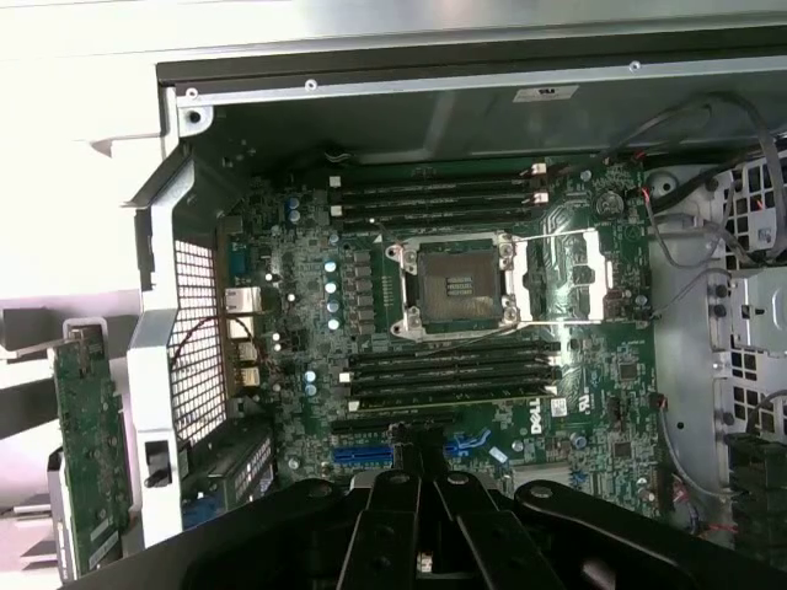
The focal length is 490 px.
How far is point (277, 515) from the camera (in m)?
0.09
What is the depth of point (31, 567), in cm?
34.8
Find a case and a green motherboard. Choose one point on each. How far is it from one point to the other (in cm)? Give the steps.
Case: pixel (155, 357), depth ~ 20.1 cm
Green motherboard: pixel (492, 358), depth ~ 35.0 cm
Difference across the image ~ 17.2 cm
Depth difference = 35.0 - 20.1 = 14.9 cm
Distance = sqrt(difference across the image**2 + depth difference**2) = sqrt(17.2**2 + 14.9**2) = 22.8 cm
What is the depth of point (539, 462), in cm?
35.7
